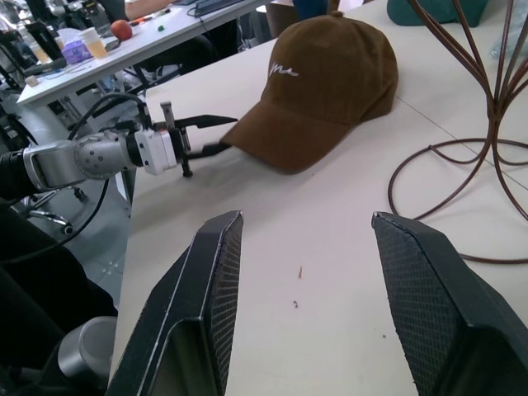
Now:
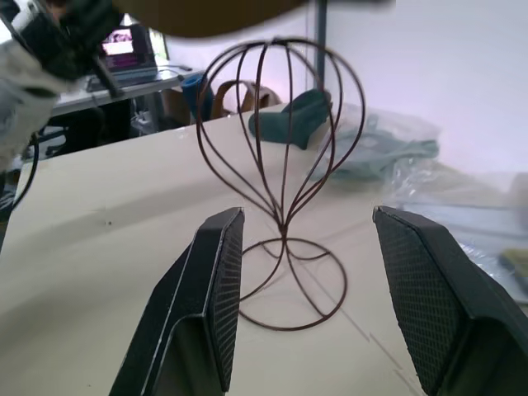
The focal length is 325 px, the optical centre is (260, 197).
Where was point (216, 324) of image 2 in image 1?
on the gripper
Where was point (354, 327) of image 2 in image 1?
out of view
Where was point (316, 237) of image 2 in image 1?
[519, 134]
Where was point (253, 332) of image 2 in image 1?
hidden
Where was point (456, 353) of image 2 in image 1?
on the gripper
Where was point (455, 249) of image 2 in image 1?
on the gripper
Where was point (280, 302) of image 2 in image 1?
[478, 223]
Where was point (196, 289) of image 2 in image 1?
on the gripper
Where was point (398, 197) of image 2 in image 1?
out of view
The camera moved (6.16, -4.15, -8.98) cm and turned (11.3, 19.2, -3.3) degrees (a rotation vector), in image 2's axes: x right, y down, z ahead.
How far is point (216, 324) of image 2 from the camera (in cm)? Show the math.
In image 1: it moves with the camera, so can't triangulate
Depth by eye ≈ 6.3 cm
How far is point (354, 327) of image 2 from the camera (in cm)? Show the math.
In image 1: out of view, so can't triangulate
Depth by eye ≈ 37.2 cm
